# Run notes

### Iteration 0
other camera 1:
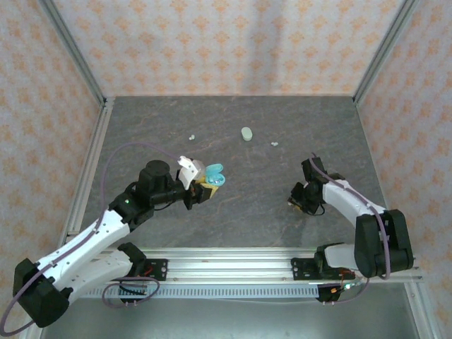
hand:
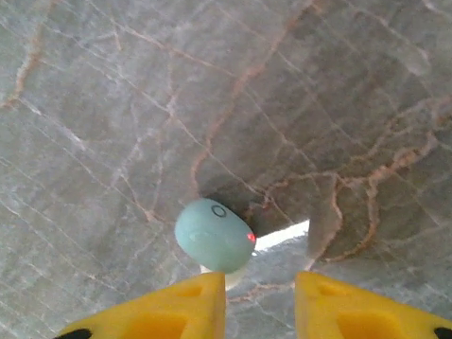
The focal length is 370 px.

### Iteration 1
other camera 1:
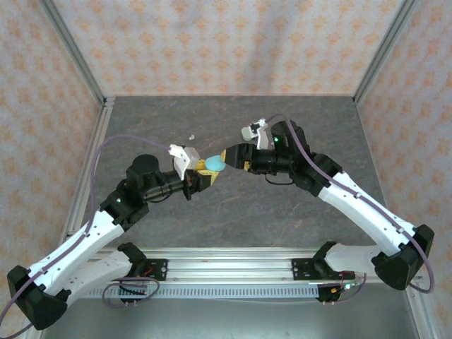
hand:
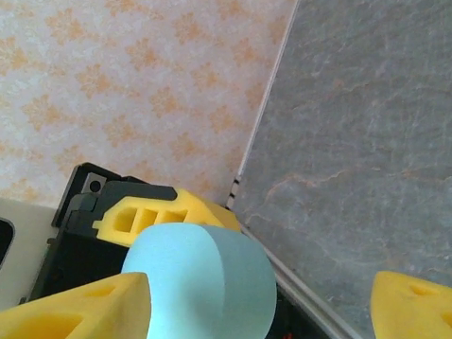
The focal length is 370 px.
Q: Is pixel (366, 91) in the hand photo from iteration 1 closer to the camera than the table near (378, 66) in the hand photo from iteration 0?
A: Nope.
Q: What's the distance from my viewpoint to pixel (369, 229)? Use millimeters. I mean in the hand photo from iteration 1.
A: About 432 millimeters.
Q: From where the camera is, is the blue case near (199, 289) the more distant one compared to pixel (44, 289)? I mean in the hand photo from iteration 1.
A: Nope.
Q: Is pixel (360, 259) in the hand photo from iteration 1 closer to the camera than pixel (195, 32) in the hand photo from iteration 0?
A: Nope.
